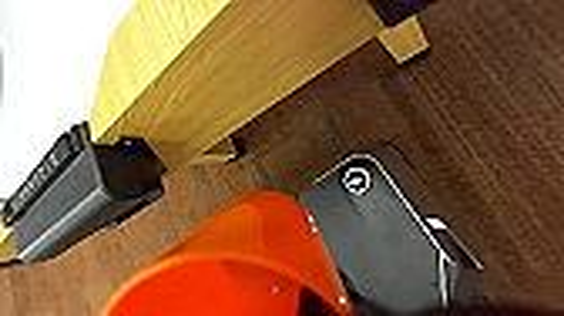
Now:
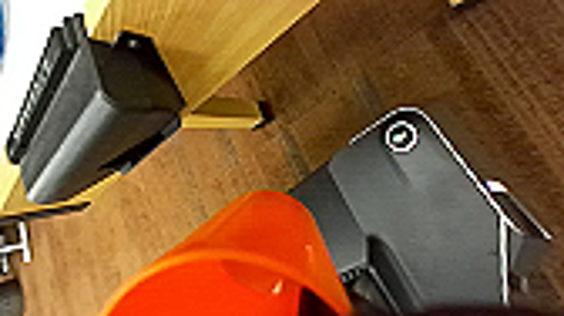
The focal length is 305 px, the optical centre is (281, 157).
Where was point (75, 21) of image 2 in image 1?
[82, 130]
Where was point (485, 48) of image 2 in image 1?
[427, 99]
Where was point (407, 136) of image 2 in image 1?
[362, 180]
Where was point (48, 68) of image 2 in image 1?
[55, 162]
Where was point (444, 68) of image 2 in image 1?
[395, 114]
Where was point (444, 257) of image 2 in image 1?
[396, 287]
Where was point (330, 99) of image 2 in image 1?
[298, 136]
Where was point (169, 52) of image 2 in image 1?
[156, 142]
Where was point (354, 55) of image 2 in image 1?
[318, 98]
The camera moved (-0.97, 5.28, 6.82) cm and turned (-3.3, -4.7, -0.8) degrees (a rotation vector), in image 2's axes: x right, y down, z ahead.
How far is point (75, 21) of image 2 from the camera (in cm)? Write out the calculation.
In image 1: (82, 130)
Lens distortion: small
Without the rotation = (82, 130) rotated by (3.3, 4.7, 0.8) degrees = (115, 111)
Shift in y = 111 - 21 = 90 px
Pixels from centre = 111 - 157 = -46 px
Depth = (focal length * move down - pixels from centre * move ahead) / shift = (305 * 5.28 - (-46) * 6.82) / 90 = (1610.4 - (-313.72)) / 90 = 1924.12 / 90 = 21.4 cm
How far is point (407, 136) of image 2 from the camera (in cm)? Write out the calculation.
In image 1: (362, 180)
Lens distortion: small
Without the rotation = (362, 180) rotated by (3.3, 4.7, 0.8) degrees = (389, 164)
Shift in y = 164 - 136 = 28 px
Pixels from centre = 164 - 157 = 7 px
Depth = (focal length * move down - pixels from centre * move ahead) / shift = (305 * 5.28 - 7 * 6.82) / 28 = (1610.4 - 47.74) / 28 = 1562.66 / 28 = 55.8 cm
